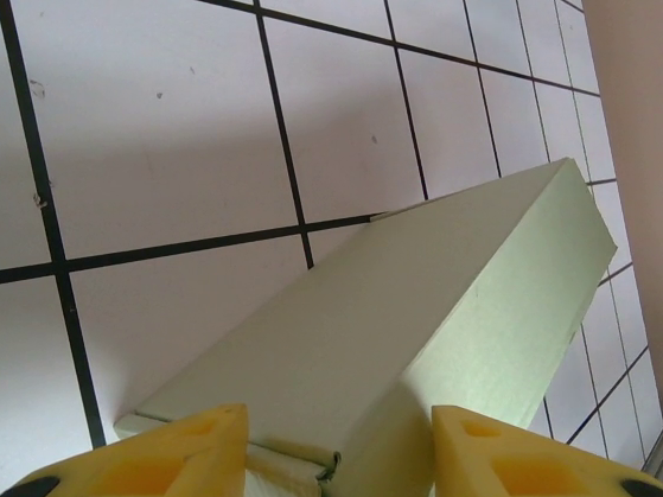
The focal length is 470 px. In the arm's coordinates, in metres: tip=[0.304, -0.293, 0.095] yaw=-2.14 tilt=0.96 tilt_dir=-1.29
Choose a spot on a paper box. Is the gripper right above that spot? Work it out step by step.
Paper box: pixel (425, 350)
Spot straight below the gripper: (335, 429)
Error right in the picture: about 0.011 m
Error up in the picture: about 0.016 m
Picture right, in the arm's axes = (cos(yaw), sin(yaw)) = (cos(-2.14), sin(-2.14)) = (-0.539, -0.842)
Picture up, in the arm's axes = (-sin(yaw), cos(yaw)) = (0.842, -0.539)
Move = error right * picture right + error up * picture up = 0.011 * (-0.539, -0.842) + 0.016 * (0.842, -0.539) = (0.008, -0.018) m
New position = tip + move = (0.304, -0.293) + (0.008, -0.018) = (0.312, -0.311) m
Length of the move = sqrt(0.008^2 + (-0.018)^2) = 0.01970 m
Lined up (within 0.02 m)? 0.01970 < 0.02, so yes
